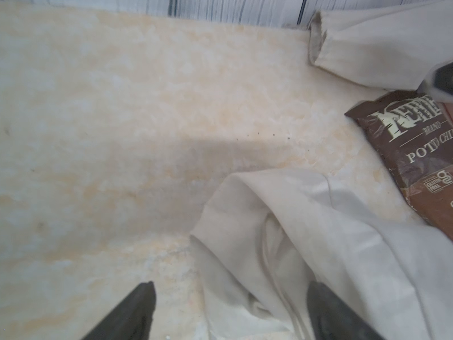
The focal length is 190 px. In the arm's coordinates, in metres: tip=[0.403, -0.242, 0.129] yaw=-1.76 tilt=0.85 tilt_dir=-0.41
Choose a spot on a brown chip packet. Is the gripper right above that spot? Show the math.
Brown chip packet: at (412, 135)
Spot straight below the gripper: (200, 272)
Offset right in the picture ~ 0.291 m
Offset up in the picture ~ 0.165 m
Picture right, in the arm's axes = (cos(yaw), sin(yaw)) = (cos(-1.76), sin(-1.76)) = (-0.188, -0.982)
Picture up, in the arm's axes = (-sin(yaw), cos(yaw)) = (0.982, -0.188)
Move = offset right * picture right + offset up * picture up = 0.291 * (-0.188, -0.982) + 0.165 * (0.982, -0.188) = (0.107, -0.317) m
New position = tip + move = (0.403, -0.242) + (0.107, -0.317) = (0.510, -0.559) m
Distance to move = sqrt(0.107**2 + (-0.317)**2) = 0.335 m
Lined up (within 0.02 m)? 0.335 >= 0.02, so no
